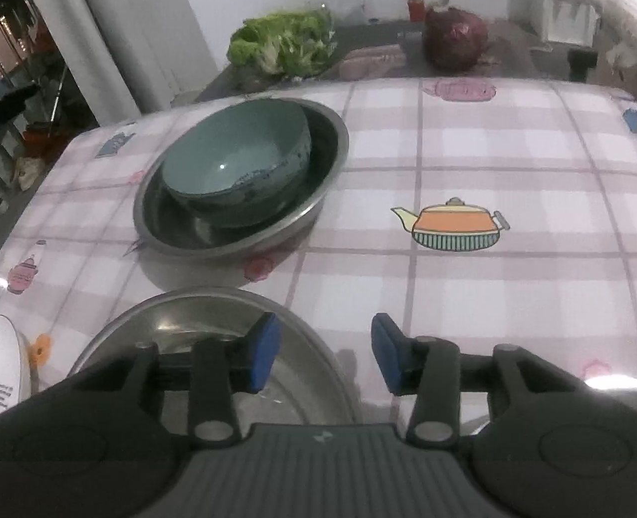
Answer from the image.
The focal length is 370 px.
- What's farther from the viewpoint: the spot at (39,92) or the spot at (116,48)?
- The spot at (39,92).
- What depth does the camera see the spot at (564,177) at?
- Approx. 237 millimeters.
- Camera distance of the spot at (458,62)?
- Approx. 415 millimeters.
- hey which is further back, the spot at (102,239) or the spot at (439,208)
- The spot at (102,239).
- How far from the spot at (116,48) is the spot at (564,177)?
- Approx. 1699 millimeters.
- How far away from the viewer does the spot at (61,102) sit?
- Approx. 1409 millimeters.
